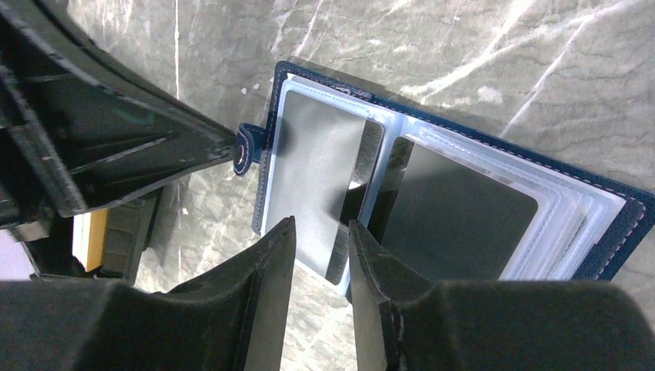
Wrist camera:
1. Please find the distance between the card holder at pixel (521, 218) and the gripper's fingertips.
3.1 inches, roughly.
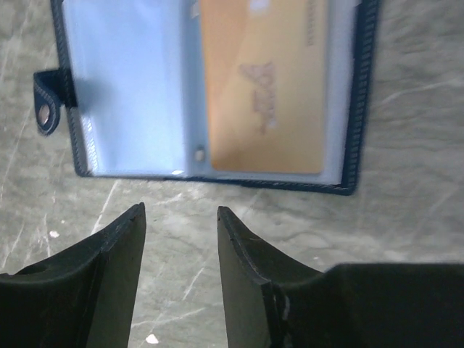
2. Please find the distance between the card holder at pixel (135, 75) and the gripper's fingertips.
2.9 inches, roughly.
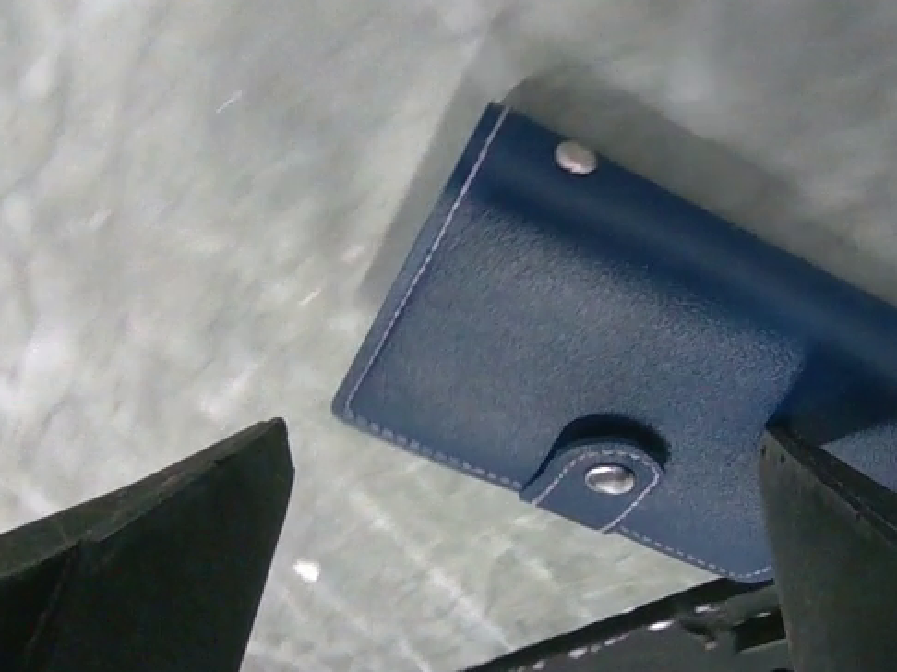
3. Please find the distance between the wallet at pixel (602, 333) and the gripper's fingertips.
1.1 inches, roughly.
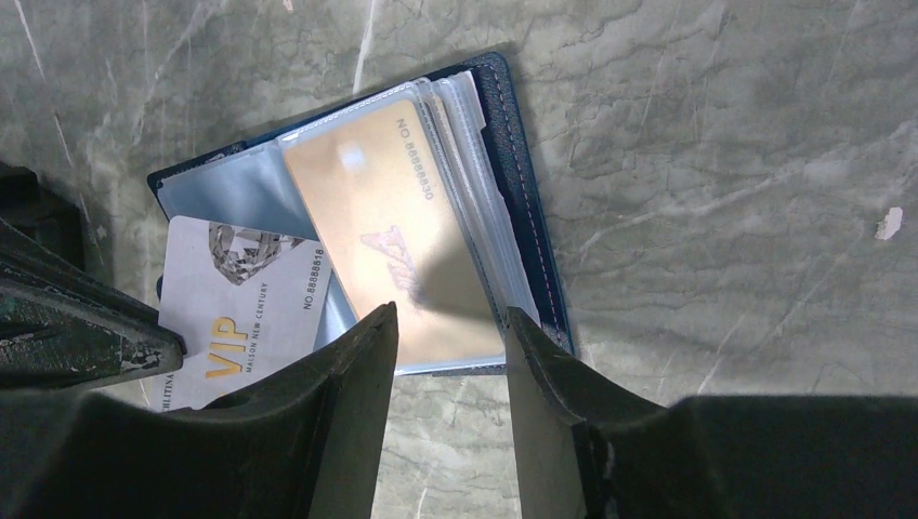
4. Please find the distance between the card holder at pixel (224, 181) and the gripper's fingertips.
4.0 inches, roughly.
